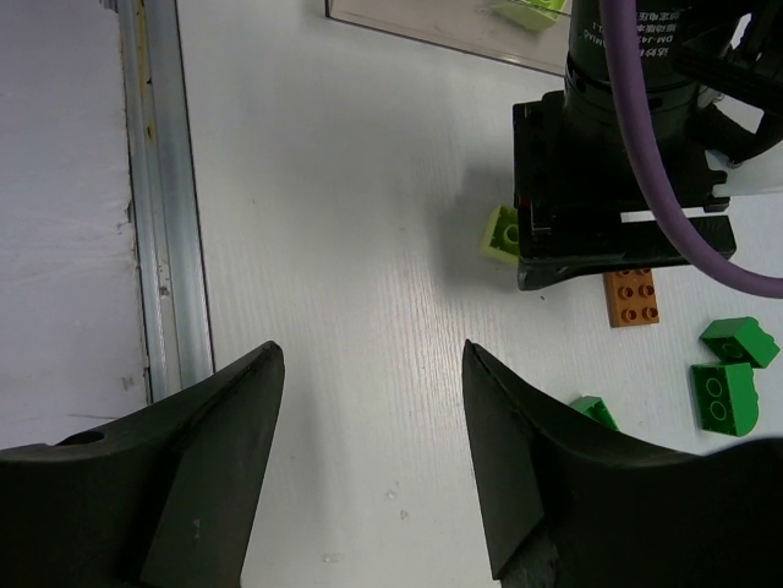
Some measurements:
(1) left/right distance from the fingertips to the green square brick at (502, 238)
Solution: 3.1 in to the right.
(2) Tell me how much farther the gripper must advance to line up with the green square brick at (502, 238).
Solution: 6.1 in.
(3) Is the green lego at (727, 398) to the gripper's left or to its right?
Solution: Right.
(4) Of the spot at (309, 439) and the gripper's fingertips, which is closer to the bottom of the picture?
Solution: The spot at (309, 439).
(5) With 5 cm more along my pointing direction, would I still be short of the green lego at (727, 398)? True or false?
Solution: True.
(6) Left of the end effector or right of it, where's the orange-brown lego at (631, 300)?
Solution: Right.
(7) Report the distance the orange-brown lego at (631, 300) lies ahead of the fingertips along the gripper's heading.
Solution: 5.3 in.
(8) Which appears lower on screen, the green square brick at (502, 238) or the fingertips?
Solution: The fingertips.
